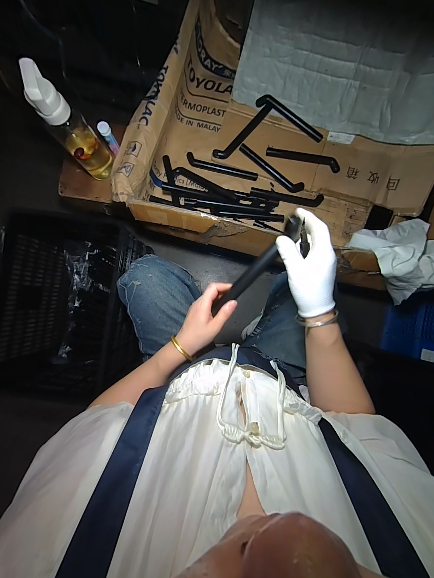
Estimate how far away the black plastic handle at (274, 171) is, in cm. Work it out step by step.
Edge pixels: (239, 149), (301, 191)
Actual size ≈ 25.0 cm
Size in pixels = √((301 − 239)² + (191 − 149)²) = 75 px
Focal length ≈ 210 px
Distance from the camera = focal length × actual size ÷ size in pixels = 210 × 25.0 ÷ 75 = 70.0 cm
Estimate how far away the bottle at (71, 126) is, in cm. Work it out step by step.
Edge pixels: (18, 64), (111, 170)
Actual size ≈ 37.2 cm
Size in pixels = √((111 − 18)² + (170 − 64)²) = 141 px
Distance from the camera = focal length × actual size ÷ size in pixels = 210 × 37.2 ÷ 141 = 55.4 cm
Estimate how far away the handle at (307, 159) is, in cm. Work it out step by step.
Edge pixels: (266, 148), (340, 167)
Actual size ≈ 25.5 cm
Size in pixels = √((340 − 266)² + (167 − 148)²) = 76 px
Distance from the camera = focal length × actual size ÷ size in pixels = 210 × 25.5 ÷ 76 = 70.5 cm
